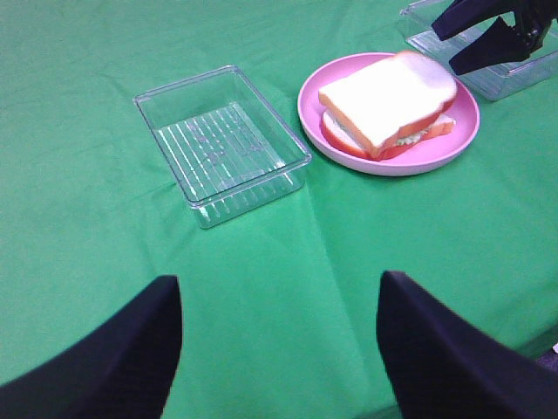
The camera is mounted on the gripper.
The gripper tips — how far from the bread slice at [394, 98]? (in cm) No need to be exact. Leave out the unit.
42

